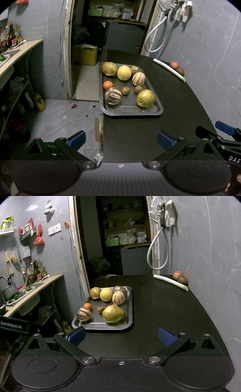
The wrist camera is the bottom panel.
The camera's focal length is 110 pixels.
How wide is the green-yellow pear seen at (x=114, y=313) where the fingers would close on it in cm? -> Roughly 6.8 cm
Quick one: depth of the black table seen at (x=165, y=309) in cm? -> Roughly 39.7 cm
I'd like to know which is nearer the camera: the metal tray seen at (x=130, y=301) or the hose seen at (x=148, y=254). -> The metal tray
Give me the depth of the green-yellow pear seen at (x=114, y=313). [cm] -> Roughly 33.7 cm
